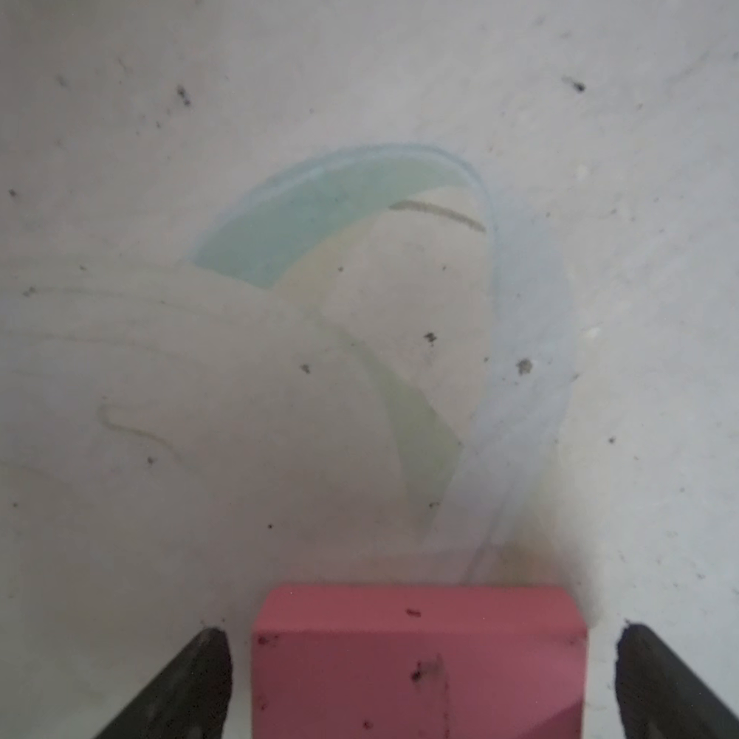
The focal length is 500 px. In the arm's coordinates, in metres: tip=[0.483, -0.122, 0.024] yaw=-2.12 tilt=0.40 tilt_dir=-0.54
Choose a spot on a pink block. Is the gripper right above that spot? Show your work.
Pink block: pixel (419, 686)
Spot straight below the gripper: (423, 663)
Offset right in the image ~ -0.001 m
Offset up in the image ~ -0.002 m
Image right, in the arm's axes = (cos(yaw), sin(yaw)) = (cos(-2.12), sin(-2.12)) = (-0.522, -0.853)
Image up, in the arm's axes = (-sin(yaw), cos(yaw)) = (0.853, -0.522)
Move = offset right * image right + offset up * image up = -0.001 * (-0.522, -0.853) + (-0.002) * (0.853, -0.522) = (-0.001, 0.002) m
Target = tip + move = (0.483, -0.122) + (-0.001, 0.002) = (0.482, -0.120) m
Length of the move = sqrt((-0.001)**2 + 0.002**2) = 0.002 m
Lined up (within 0.02 m)? 0.002 < 0.02, so yes
